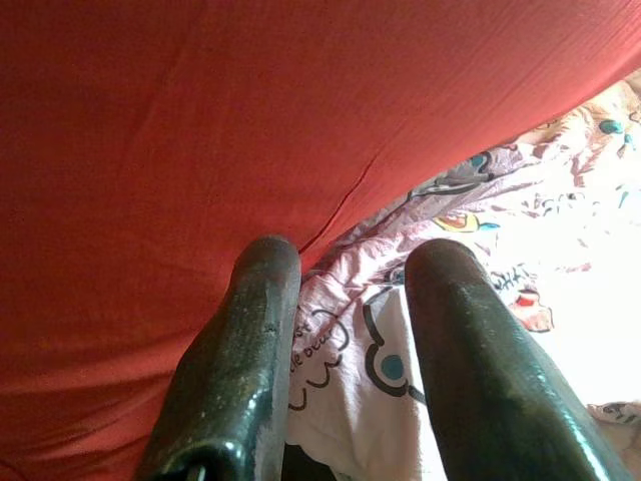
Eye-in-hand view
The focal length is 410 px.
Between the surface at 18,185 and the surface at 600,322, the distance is 0.57 meters.
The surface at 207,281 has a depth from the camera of 0.25 meters.
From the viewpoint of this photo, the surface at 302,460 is 0.45 meters away.
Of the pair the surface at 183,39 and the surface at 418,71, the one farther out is the surface at 418,71.
